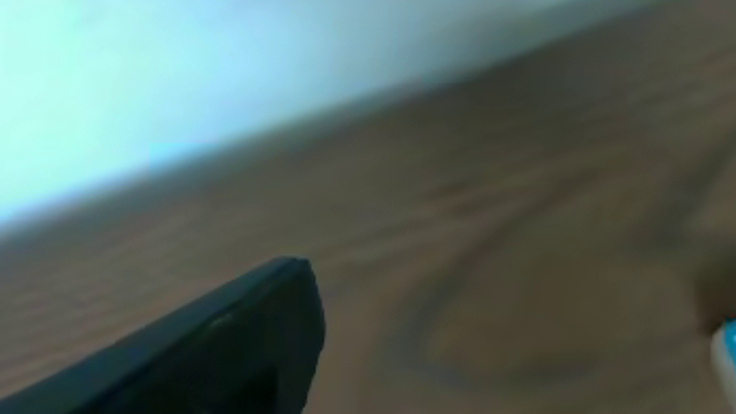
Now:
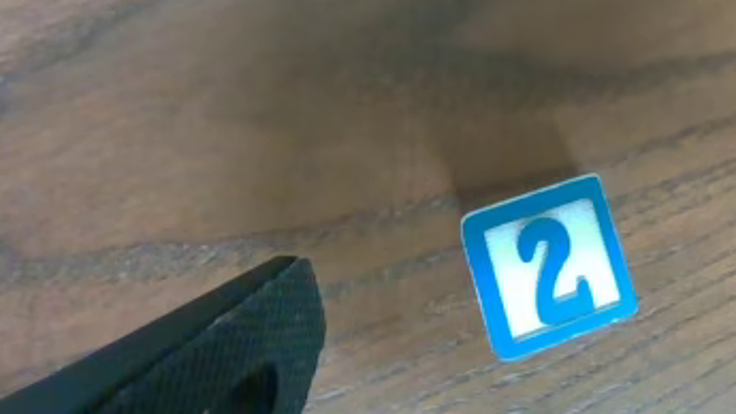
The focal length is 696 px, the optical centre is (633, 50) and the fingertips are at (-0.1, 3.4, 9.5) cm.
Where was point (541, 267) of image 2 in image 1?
out of view
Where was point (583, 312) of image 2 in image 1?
out of view
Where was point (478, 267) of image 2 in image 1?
[734, 357]
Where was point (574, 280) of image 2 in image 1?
out of view
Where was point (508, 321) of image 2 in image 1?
out of view
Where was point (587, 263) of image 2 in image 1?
out of view
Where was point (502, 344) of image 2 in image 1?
out of view
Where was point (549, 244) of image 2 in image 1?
out of view
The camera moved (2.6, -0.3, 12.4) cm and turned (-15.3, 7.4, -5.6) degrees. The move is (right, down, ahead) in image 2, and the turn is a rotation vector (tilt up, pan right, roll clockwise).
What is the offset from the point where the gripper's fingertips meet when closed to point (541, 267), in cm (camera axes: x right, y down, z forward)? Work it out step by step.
In image 1: out of view, so can't triangulate
Estimated depth: about 13.6 cm
Right of the camera = (x - centre x) * depth / focal length = (541 - 633) * 13.6 / 696 = -1.8 cm
Down from the camera = (y - centre y) * depth / focal length = (267 - 50) * 13.6 / 696 = 4.2 cm
From the fingertips = (right, down, depth) - fingertips = (-1.8, 4.2, 13.6) - (-0.1, 3.4, 9.5) = (-1.7, 0.8, 4.1) cm
Between the fingers? no
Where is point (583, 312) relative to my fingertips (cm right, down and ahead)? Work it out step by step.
In image 1: out of view, so can't triangulate
Estimated depth: about 13.6 cm
Right of the camera = (x - centre x) * depth / focal length = (583 - 633) * 13.6 / 696 = -1.0 cm
Down from the camera = (y - centre y) * depth / focal length = (312 - 50) * 13.6 / 696 = 5.1 cm
From the fingertips = (right, down, depth) - fingertips = (-1.0, 5.1, 13.6) - (-0.1, 3.4, 9.5) = (-0.9, 1.7, 4.1) cm
Between the fingers? no
